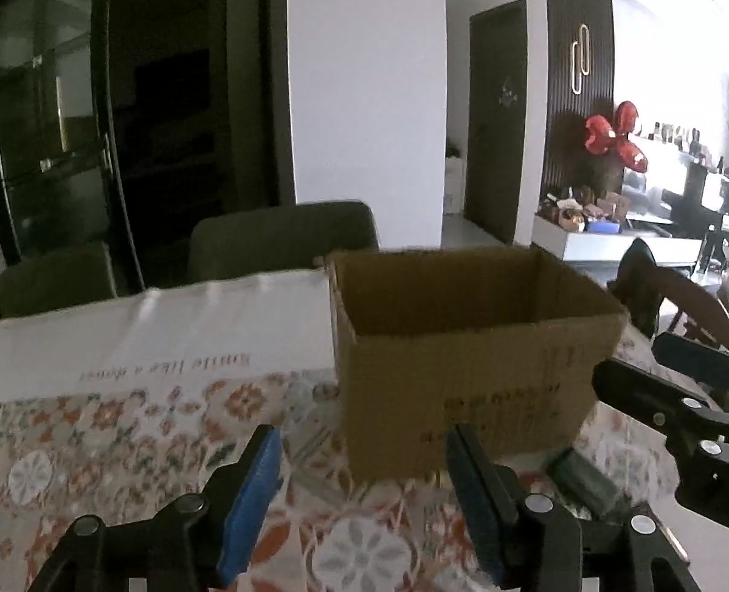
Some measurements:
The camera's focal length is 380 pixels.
1. Is the spot at pixel (x=387, y=324) or the open brown cardboard box seen at (x=466, y=362) the nearer one?
The open brown cardboard box seen at (x=466, y=362)
2. The dark green packet seen at (x=587, y=478) and the spot at pixel (x=535, y=155): which is further from the camera?
The spot at pixel (x=535, y=155)
3. Depth check: is the spot at pixel (x=581, y=72) in front of the spot at pixel (x=601, y=535) from the camera's point of view?
No
4. depth of the spot at pixel (x=607, y=155)
No need to be exact.
2182 mm
5. Find the depth of the spot at pixel (x=628, y=230). No need to be exact.
2306 mm
